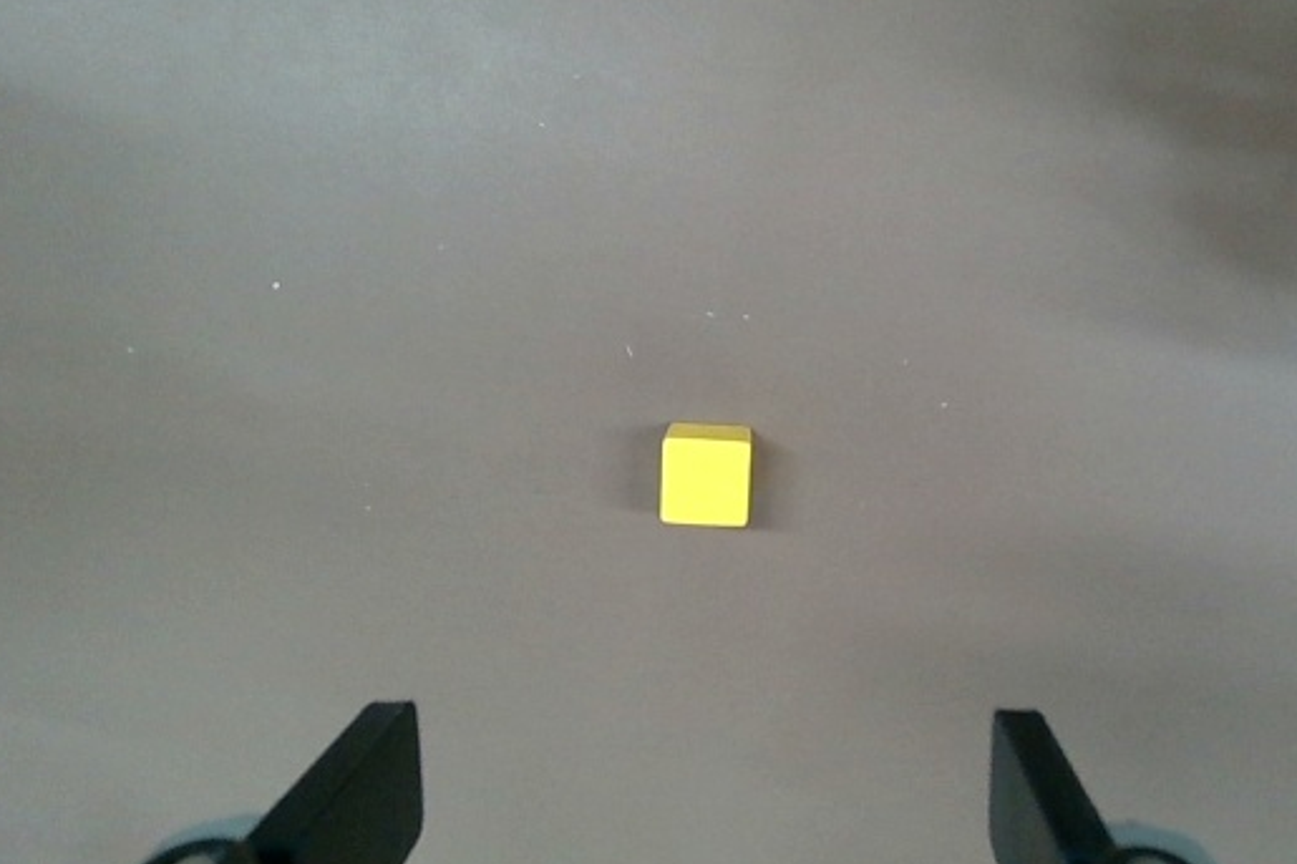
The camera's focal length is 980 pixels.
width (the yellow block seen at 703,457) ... 1.9 inches
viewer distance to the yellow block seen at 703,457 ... 21.8 inches
